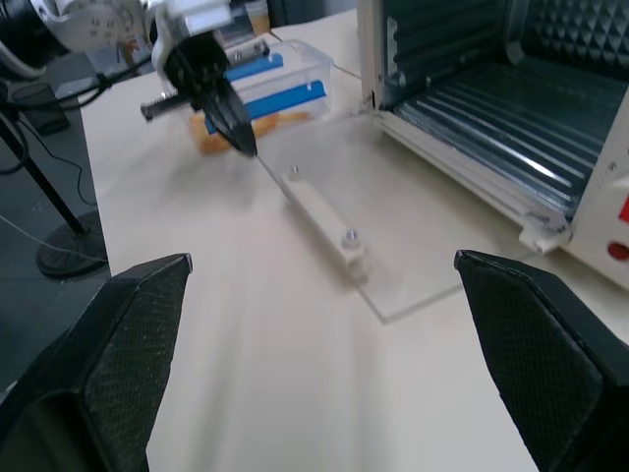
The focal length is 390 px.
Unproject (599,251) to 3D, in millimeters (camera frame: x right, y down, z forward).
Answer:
(179, 10, 236)

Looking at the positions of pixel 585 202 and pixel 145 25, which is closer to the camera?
pixel 585 202

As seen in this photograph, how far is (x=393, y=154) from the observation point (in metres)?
0.400

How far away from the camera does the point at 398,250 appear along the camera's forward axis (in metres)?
0.302

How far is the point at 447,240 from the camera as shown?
298 millimetres

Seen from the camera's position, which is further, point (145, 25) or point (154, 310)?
point (145, 25)

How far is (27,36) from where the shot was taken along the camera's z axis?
0.329 meters

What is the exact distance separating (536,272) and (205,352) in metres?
0.237

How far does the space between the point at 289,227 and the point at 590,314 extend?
0.289m

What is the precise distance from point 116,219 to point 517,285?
0.406 m

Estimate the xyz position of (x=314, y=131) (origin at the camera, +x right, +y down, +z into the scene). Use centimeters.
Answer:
(0.7, -12.8, 47.7)

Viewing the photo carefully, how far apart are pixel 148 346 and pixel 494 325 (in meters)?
0.072

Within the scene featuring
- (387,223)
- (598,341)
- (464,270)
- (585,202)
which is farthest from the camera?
(387,223)

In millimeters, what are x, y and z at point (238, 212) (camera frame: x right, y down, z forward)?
(-68, -22, 377)

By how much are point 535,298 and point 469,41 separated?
0.424m

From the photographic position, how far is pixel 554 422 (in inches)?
2.53

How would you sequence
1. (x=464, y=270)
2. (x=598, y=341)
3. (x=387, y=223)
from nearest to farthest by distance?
(x=598, y=341) → (x=464, y=270) → (x=387, y=223)

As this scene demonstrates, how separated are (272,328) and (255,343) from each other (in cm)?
1.6

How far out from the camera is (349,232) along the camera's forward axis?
0.290 metres

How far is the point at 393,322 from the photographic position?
0.258 m

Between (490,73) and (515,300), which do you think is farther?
(490,73)

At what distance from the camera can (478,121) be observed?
36.1 cm

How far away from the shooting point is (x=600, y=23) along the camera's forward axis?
0.368m
